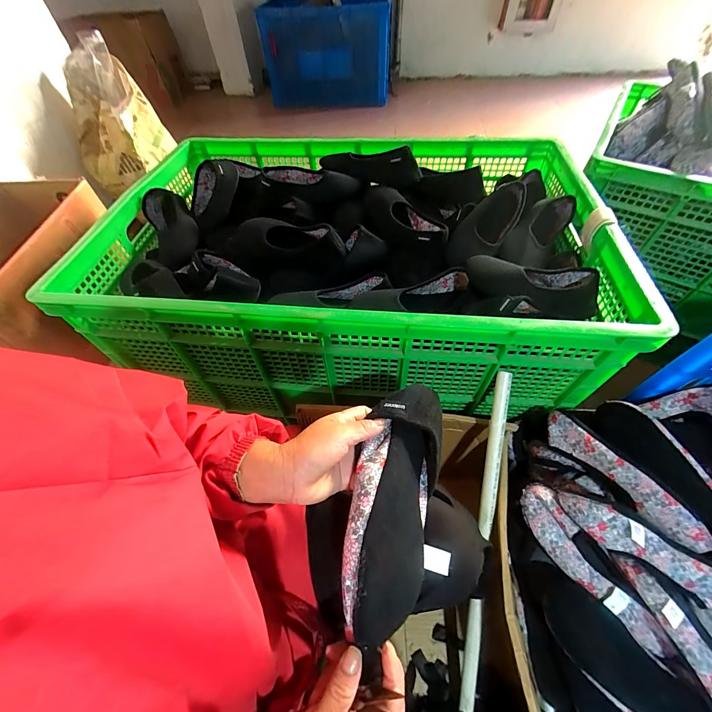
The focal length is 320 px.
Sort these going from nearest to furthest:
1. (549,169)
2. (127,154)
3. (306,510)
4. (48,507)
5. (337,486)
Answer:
1. (48,507)
2. (337,486)
3. (306,510)
4. (549,169)
5. (127,154)

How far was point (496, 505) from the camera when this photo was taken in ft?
1.843

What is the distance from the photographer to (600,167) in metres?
0.790

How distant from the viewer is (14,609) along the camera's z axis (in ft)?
0.480

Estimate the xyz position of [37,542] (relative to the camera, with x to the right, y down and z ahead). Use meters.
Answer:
(-0.165, 0.096, 0.166)

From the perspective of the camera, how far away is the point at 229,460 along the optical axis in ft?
1.053

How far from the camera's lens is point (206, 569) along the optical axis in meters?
0.222

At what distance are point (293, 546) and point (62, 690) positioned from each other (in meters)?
0.239

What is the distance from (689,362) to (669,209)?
0.484 meters

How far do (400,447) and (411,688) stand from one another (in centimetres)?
61.0

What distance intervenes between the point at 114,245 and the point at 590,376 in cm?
99.4

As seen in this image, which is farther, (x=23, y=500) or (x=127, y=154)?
(x=127, y=154)

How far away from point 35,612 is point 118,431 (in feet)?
0.338

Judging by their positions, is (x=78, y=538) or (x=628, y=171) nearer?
(x=78, y=538)

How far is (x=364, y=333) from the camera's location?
523 mm

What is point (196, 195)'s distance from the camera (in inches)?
32.43

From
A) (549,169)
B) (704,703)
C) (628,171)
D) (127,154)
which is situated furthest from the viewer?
(127,154)

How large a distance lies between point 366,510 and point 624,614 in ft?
1.588

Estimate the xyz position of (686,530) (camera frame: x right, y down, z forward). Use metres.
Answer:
(0.476, 0.250, 0.462)

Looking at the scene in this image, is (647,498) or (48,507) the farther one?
(647,498)

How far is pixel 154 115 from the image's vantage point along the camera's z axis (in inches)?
48.50

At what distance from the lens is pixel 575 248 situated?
68.4cm

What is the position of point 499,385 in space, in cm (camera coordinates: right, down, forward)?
(25.0, 5.1, 56.0)
